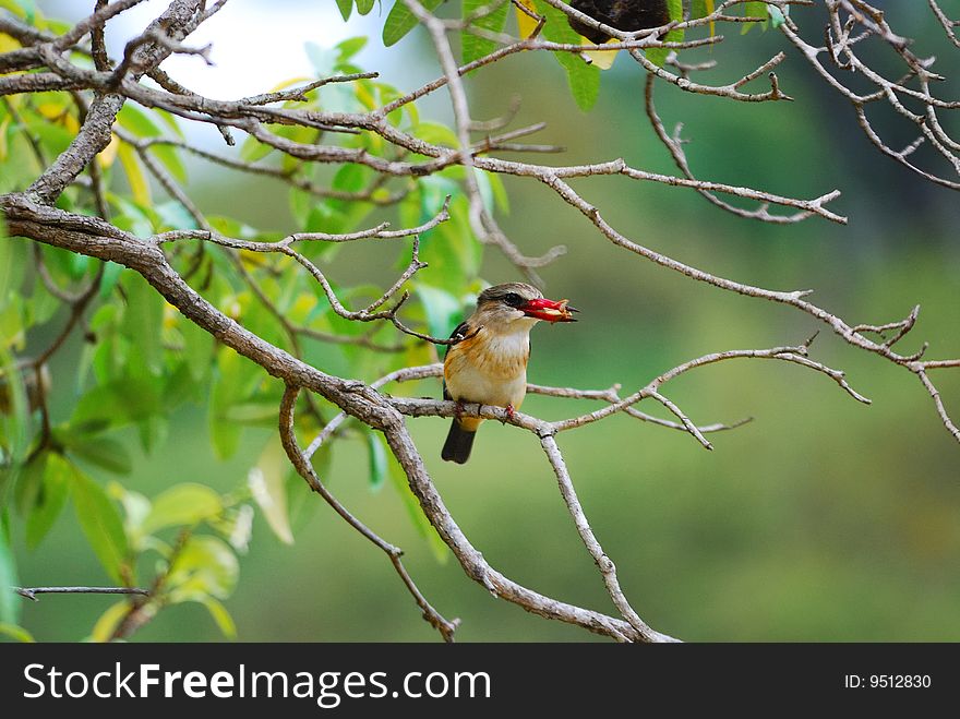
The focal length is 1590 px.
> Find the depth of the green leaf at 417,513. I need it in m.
1.29
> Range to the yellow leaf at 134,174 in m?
1.41
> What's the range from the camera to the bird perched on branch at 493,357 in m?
1.45
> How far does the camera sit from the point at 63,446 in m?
1.31
